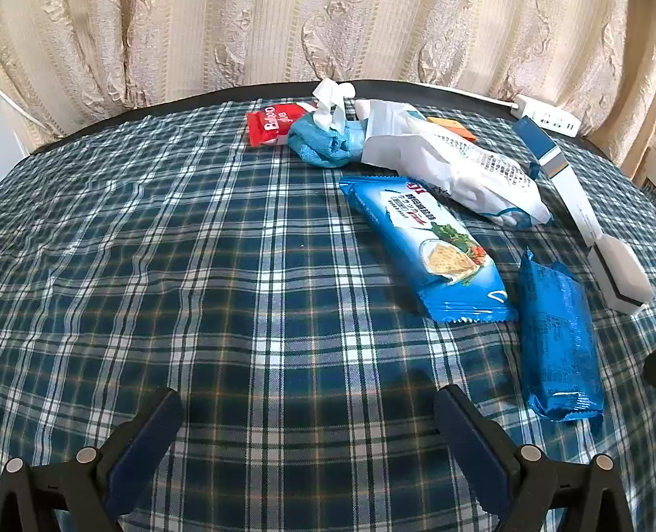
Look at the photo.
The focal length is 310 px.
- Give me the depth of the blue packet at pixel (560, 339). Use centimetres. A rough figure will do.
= 11
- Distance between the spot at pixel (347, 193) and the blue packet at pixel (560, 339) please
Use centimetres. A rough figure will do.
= 14
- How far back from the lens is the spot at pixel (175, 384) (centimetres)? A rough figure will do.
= 11
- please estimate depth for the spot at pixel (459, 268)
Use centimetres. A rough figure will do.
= 13
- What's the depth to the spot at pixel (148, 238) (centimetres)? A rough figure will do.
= 17
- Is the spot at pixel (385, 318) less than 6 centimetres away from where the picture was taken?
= no
